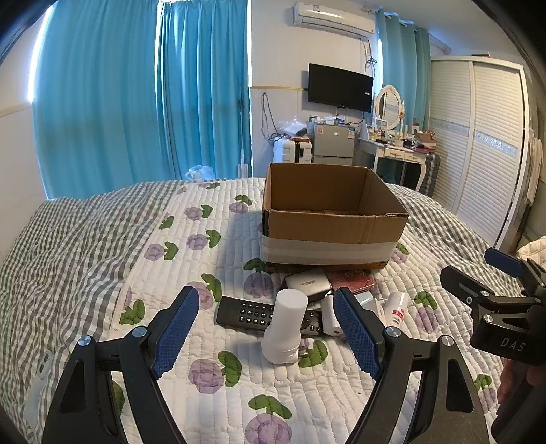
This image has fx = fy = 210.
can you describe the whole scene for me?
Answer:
it's a bedroom with a bed covered in a floral and striped quilt, with an open cardboard box and a group of small items on it. black gripper parts reach in along the bottom and right edges. behind the bed there are blue curtains, a wall-mounted screen, an air conditioner and a white louvered wardrobe.
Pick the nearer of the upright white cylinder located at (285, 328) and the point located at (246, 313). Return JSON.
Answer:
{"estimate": "upright white cylinder"}
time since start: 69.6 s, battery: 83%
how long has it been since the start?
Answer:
69.6 s
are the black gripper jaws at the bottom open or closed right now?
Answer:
they're open
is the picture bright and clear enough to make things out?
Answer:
yes, the room is well lit and most of it looks sharp.
